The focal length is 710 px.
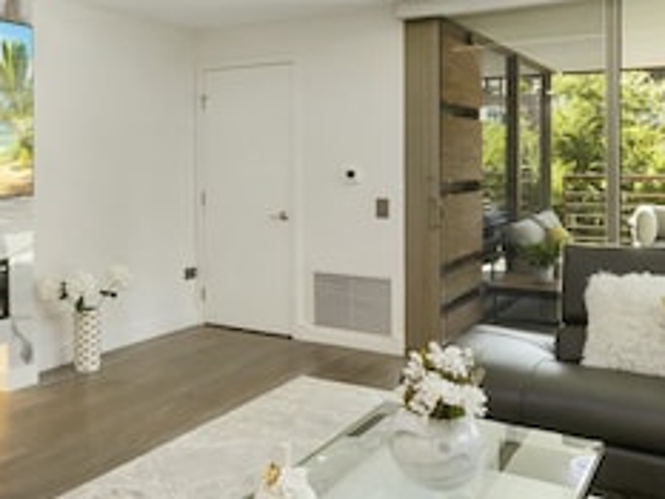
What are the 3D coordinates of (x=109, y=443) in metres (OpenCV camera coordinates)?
(-1.08, 0.89, 3.40)

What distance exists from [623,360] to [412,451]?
135cm

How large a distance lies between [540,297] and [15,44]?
141 inches

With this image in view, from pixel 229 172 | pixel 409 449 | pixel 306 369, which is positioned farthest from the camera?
pixel 229 172

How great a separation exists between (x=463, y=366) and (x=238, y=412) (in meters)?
1.87

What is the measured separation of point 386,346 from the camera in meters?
5.21

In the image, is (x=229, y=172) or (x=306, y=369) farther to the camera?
(x=229, y=172)

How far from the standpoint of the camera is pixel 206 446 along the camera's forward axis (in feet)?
11.2

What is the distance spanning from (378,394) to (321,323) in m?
1.25

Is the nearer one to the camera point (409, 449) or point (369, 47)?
point (409, 449)

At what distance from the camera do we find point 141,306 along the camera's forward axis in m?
5.24

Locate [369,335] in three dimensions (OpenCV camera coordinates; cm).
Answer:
(21, 57, 527)

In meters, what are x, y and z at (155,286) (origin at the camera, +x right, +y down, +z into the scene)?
(-1.38, 0.25, 5.36)

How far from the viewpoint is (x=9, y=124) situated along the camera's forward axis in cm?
385

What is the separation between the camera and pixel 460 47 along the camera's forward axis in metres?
4.98

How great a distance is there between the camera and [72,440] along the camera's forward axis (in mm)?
3417

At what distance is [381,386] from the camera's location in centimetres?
446

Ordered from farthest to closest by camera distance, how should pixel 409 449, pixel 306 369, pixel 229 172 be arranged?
1. pixel 229 172
2. pixel 306 369
3. pixel 409 449

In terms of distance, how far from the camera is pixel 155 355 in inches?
194

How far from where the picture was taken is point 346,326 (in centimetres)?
535

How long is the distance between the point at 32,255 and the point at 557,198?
3.36 m

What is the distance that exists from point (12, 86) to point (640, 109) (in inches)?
152
